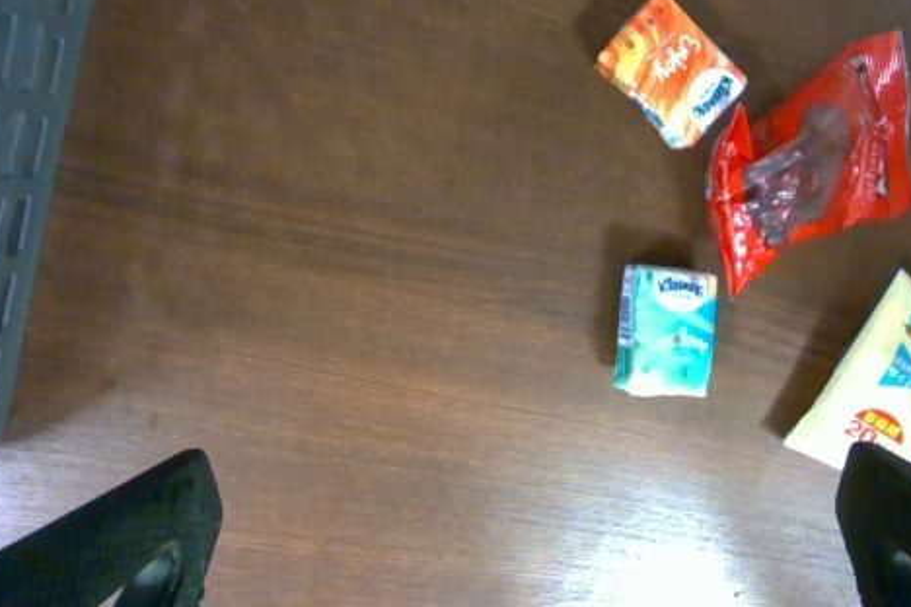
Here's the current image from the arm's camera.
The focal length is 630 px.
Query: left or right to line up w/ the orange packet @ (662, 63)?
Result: Right.
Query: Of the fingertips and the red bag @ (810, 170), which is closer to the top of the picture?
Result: The red bag @ (810, 170).
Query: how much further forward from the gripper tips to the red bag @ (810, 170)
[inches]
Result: Roughly 10.9 inches.
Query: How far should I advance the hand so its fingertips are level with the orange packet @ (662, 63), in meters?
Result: Roughly 0.292 meters.
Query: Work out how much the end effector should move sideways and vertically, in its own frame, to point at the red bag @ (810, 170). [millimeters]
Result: 160 millimeters to the right / 42 millimeters down.
